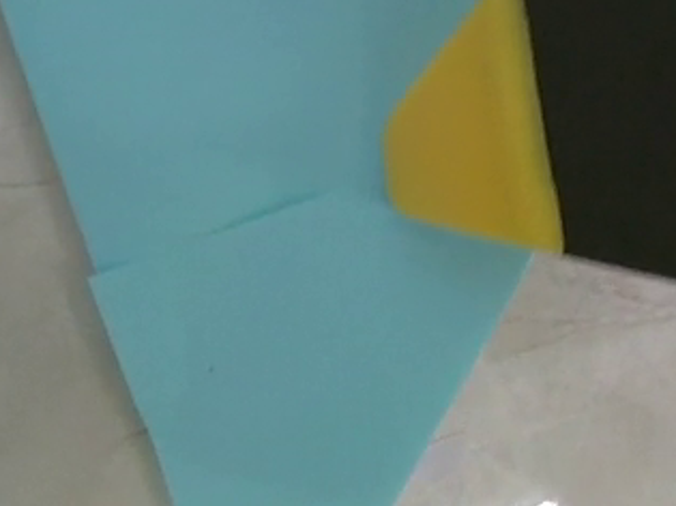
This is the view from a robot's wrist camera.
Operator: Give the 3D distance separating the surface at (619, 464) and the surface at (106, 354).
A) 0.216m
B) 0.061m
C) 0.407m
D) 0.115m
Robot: D
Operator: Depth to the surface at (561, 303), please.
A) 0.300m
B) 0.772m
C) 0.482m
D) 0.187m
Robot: D
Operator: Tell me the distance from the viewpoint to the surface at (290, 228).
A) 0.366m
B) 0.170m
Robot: B
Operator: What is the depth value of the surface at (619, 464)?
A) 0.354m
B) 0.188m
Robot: B
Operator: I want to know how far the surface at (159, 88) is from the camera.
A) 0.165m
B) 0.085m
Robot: A
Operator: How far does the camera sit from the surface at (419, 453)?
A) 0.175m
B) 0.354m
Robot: A
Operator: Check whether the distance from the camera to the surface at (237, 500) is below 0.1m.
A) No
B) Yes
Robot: A
